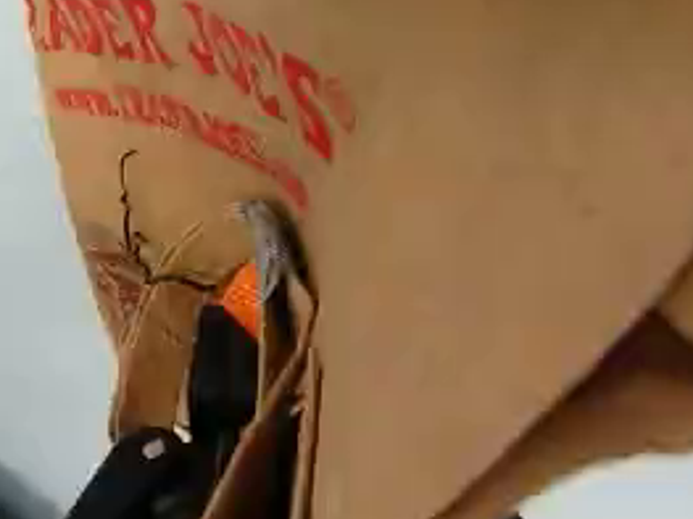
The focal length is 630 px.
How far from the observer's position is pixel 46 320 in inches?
18.08

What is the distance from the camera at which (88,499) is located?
117mm

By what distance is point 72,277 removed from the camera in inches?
17.59

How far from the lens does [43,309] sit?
456mm
